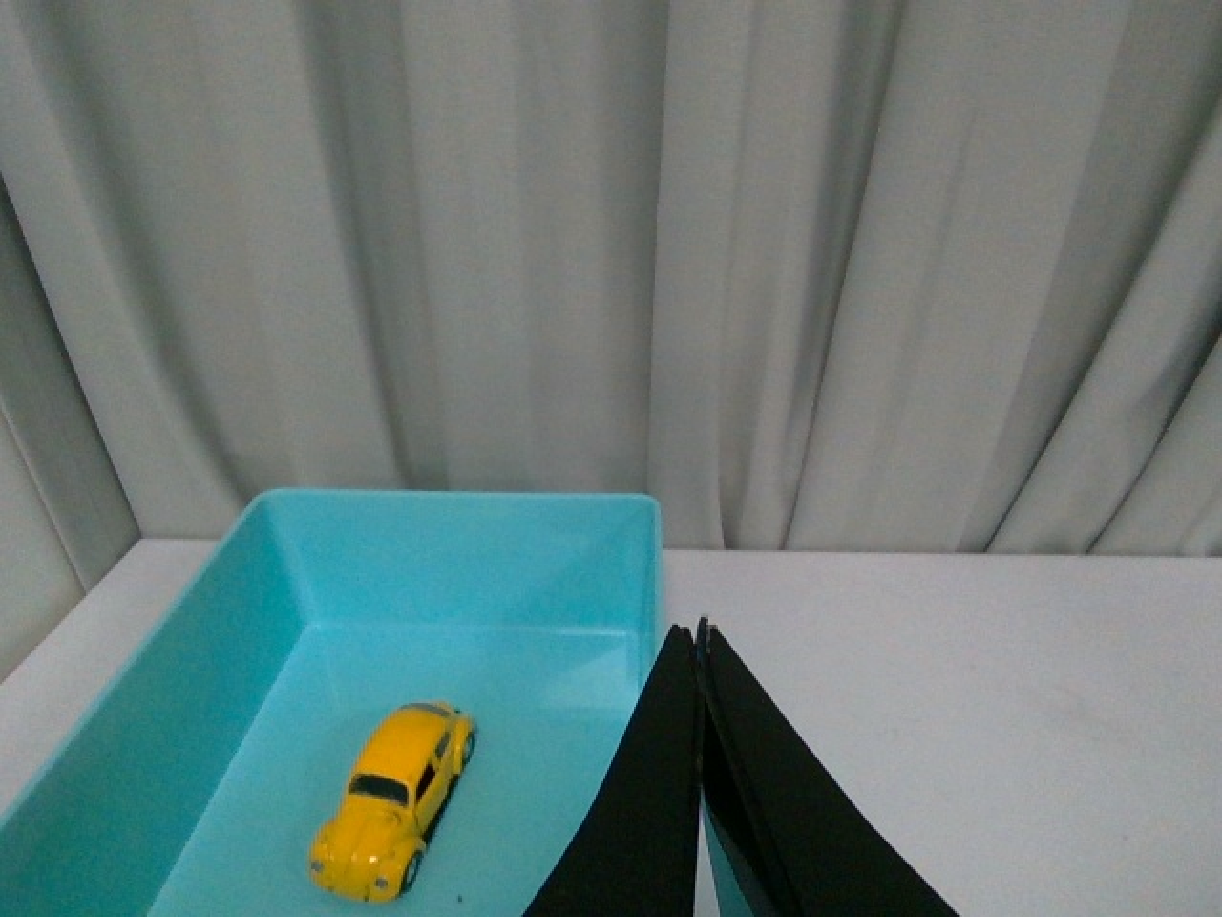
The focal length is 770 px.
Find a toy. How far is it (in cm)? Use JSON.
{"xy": [367, 851], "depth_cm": 31.2}
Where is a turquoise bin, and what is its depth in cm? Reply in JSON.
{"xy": [346, 606], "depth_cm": 48.2}
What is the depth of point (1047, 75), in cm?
36.1
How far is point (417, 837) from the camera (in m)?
0.327
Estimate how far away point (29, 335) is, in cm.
44.8
